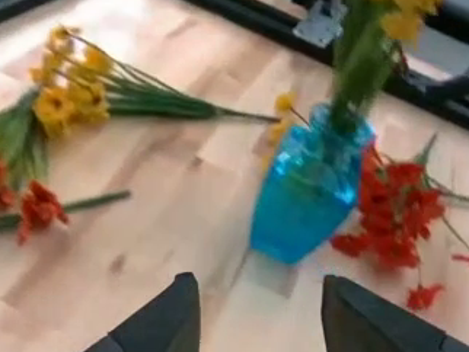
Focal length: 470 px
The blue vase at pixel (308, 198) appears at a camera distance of 33.6 cm.
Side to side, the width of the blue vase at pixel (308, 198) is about 6.5 cm.
